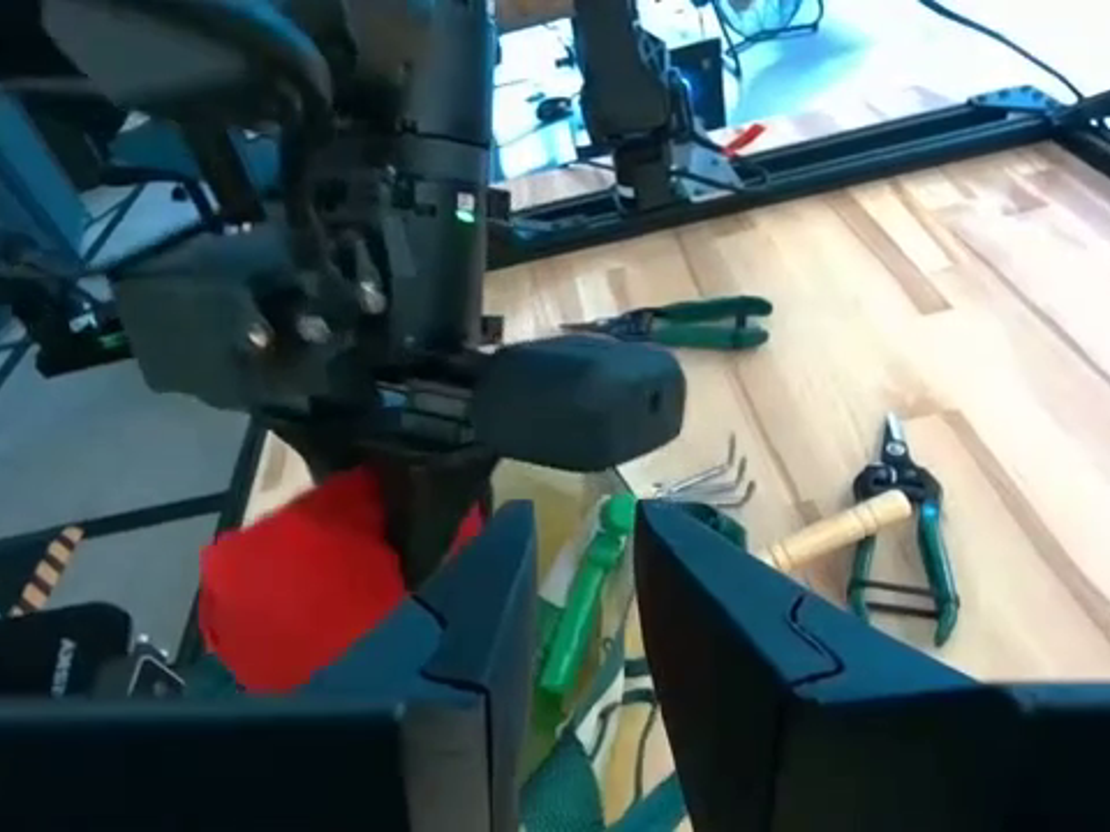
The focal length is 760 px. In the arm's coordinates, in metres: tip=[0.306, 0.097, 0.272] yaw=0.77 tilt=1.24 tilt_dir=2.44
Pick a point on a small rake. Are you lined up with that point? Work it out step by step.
Small rake: at (706, 477)
Going straight down, the gripper lands: below the picture
Gap right in the picture ≈ 0.027 m
Gap up in the picture ≈ 0.269 m
Picture right, in the arm's axes = (cos(yaw), sin(yaw)) = (cos(0.77), sin(0.77)) = (0.718, 0.696)
Picture up, in the arm's axes = (-sin(yaw), cos(yaw)) = (-0.696, 0.718)
Move = gap right * picture right + gap up * picture up = 0.027 * (0.718, 0.696) + 0.269 * (-0.696, 0.718) = (-0.168, 0.212) m
Target = tip + move = (0.306, 0.097) + (-0.168, 0.212) = (0.138, 0.309) m
Length of the move = sqrt((-0.168)^2 + 0.212^2) = 0.270 m
Lined up (within 0.02 m)? 0.270 >= 0.02, so no
